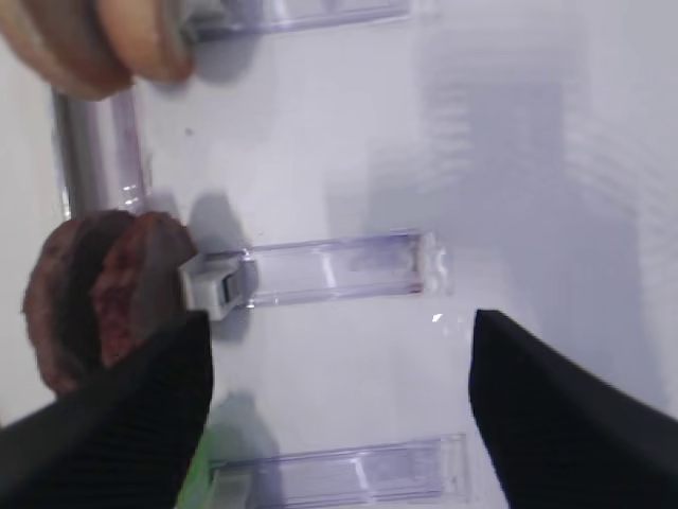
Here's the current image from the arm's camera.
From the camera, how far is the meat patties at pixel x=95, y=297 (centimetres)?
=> 20.4 centimetres
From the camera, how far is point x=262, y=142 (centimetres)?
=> 28.2 centimetres
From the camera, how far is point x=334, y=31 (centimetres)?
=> 27.1 centimetres
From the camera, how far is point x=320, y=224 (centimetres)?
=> 28.9 centimetres
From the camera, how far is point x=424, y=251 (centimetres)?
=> 28.9 centimetres
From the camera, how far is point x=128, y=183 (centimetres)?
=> 29.1 centimetres
